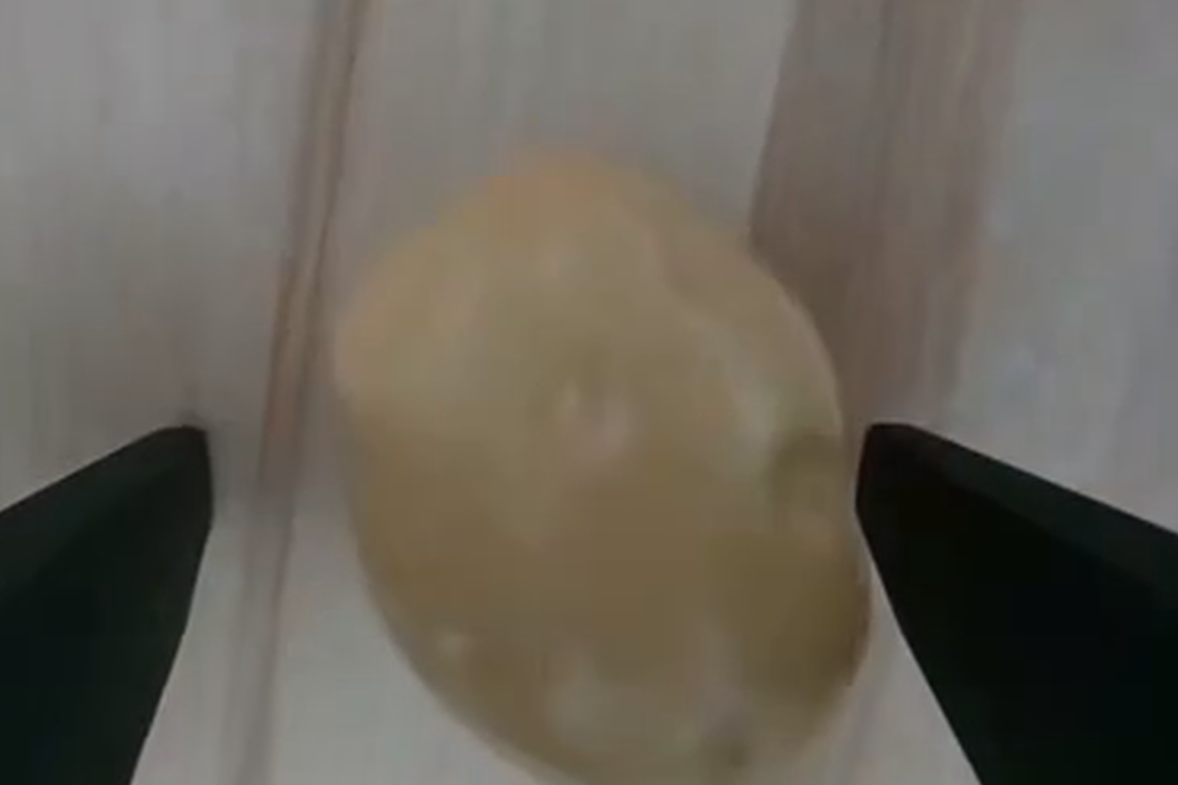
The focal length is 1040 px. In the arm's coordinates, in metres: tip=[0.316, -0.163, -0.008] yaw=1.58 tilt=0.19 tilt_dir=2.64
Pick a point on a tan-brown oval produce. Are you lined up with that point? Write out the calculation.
Tan-brown oval produce: at (598, 467)
Spot straight below the gripper: (541, 479)
Gap right in the picture ≈ 0.001 m
Gap up in the picture ≈ 0.009 m
Picture right, in the arm's axes = (cos(yaw), sin(yaw)) = (cos(1.58), sin(1.58)) = (-0.009, 1.000)
Picture up, in the arm's axes = (-sin(yaw), cos(yaw)) = (-1.000, -0.009)
Move = gap right × picture right + gap up × picture up = 0.001 × (-0.009, 1.000) + 0.009 × (-1.000, -0.009) = (-0.009, 0.001) m
New position = tip + move = (0.316, -0.163) + (-0.009, 0.001) = (0.307, -0.162) m
Length of the move = √((-0.009)² + 0.001²) = 0.009 m
Lined up (within 0.02 m)? 0.009 < 0.02, so yes
